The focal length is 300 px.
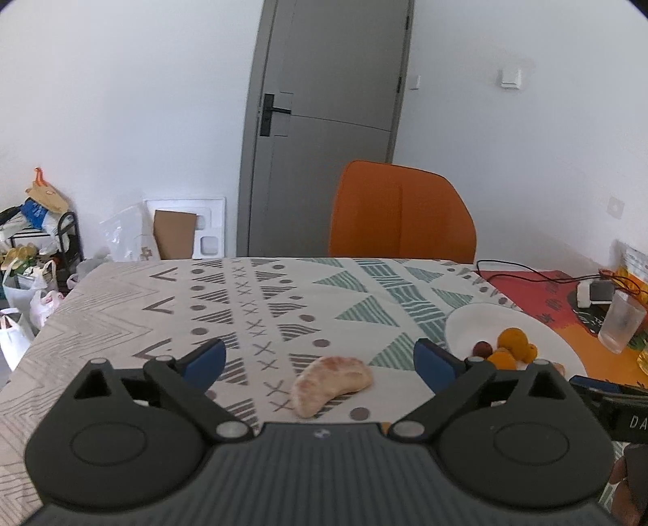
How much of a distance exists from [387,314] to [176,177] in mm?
1459

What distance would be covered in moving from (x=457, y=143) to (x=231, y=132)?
3.676 ft

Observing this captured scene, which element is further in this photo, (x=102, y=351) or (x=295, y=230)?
(x=295, y=230)

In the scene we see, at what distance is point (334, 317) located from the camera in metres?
0.365

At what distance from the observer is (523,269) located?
666 millimetres

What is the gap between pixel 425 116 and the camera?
54.11 inches

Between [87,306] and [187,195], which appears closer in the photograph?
[87,306]

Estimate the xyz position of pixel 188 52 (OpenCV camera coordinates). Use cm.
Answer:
(-68.6, -112.2, 113.3)

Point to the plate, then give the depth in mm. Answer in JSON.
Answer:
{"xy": [465, 323], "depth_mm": 339}

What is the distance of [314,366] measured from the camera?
26.4 centimetres

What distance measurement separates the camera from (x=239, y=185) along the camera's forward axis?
1541 mm

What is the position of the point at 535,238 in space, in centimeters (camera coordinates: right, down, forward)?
(73.2, -11.1, 83.7)

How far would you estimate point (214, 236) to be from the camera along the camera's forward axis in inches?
62.99

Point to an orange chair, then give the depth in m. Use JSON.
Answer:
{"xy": [400, 218], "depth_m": 0.831}

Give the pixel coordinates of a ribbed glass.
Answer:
(622, 325)

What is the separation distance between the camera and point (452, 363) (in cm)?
10.4

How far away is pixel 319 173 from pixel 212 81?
79.2cm

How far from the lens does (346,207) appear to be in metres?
0.706

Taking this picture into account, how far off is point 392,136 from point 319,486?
1862 mm

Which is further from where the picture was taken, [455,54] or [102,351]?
[455,54]
